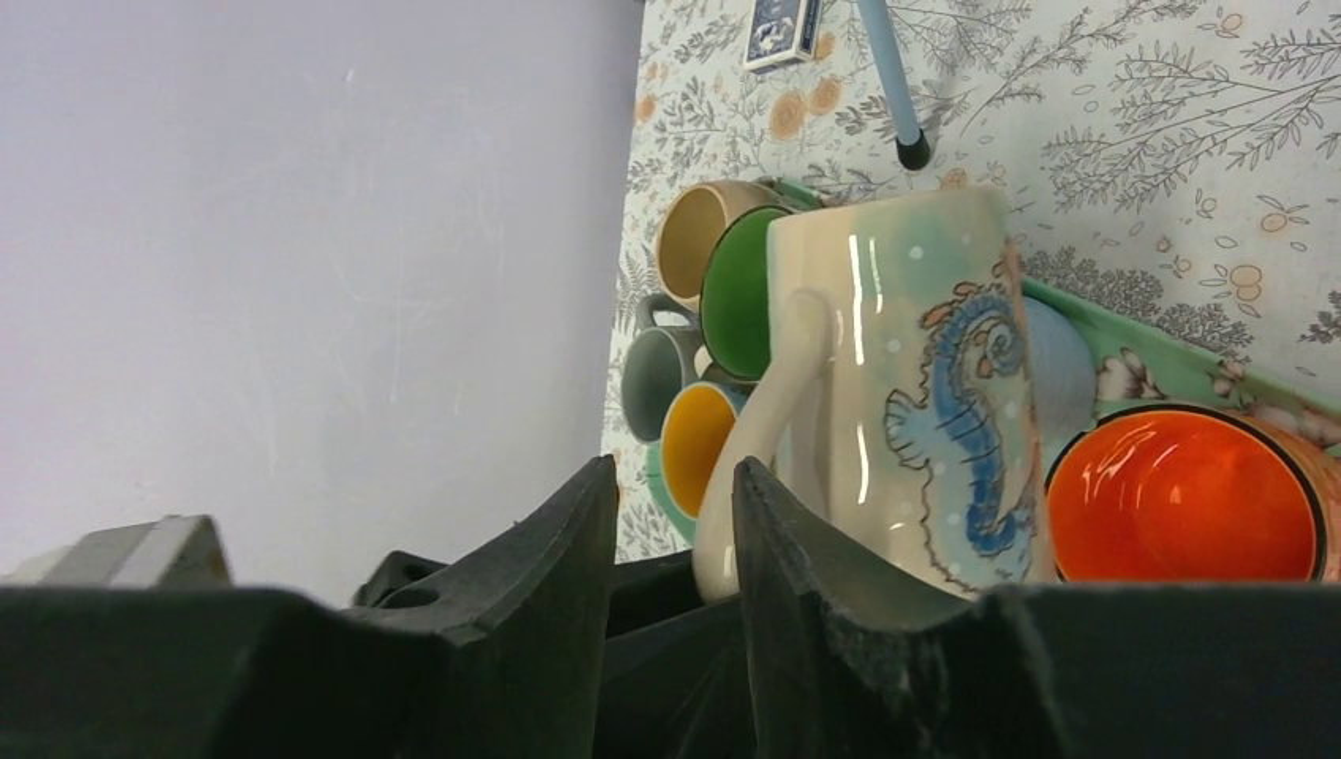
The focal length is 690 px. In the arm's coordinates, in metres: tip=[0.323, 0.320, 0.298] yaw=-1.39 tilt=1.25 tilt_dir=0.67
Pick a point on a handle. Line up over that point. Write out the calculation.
Handle: pixel (802, 348)
Where the gripper would land: (901, 470)
Offset right in the image ≈ -0.016 m
Offset up in the image ≈ 0.035 m
Image right, in the arm's axes = (cos(yaw), sin(yaw)) = (cos(-1.39), sin(-1.39)) = (0.180, -0.984)
Image up, in the arm's axes = (-sin(yaw), cos(yaw)) = (0.984, 0.180)
Move = offset right × image right + offset up × image up = -0.016 × (0.180, -0.984) + 0.035 × (0.984, 0.180) = (0.032, 0.022) m
New position = tip + move = (0.323, 0.320) + (0.032, 0.022) = (0.355, 0.342) m
Length of the move = √(0.032² + 0.022²) = 0.039 m
Lined up already (within 0.02 m)? 0.039 ≥ 0.02, so no
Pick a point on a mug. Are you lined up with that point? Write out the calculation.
Mug: pixel (891, 402)
Where the gripper would land: (901, 470)
Offset right in the image ≈ 0.000 m
Offset up in the image ≈ 0.019 m
Image right, in the arm's axes = (cos(yaw), sin(yaw)) = (cos(-1.39), sin(-1.39)) = (0.180, -0.984)
Image up, in the arm's axes = (-sin(yaw), cos(yaw)) = (0.984, 0.180)
Move = offset right × image right + offset up × image up = 0.000 × (0.180, -0.984) + 0.019 × (0.984, 0.180) = (0.019, 0.003) m
New position = tip + move = (0.323, 0.320) + (0.019, 0.003) = (0.342, 0.323) m
Length of the move = √(0.019² + 0.003²) = 0.019 m
Lined up (within 0.02 m)? 0.019 < 0.02, so yes
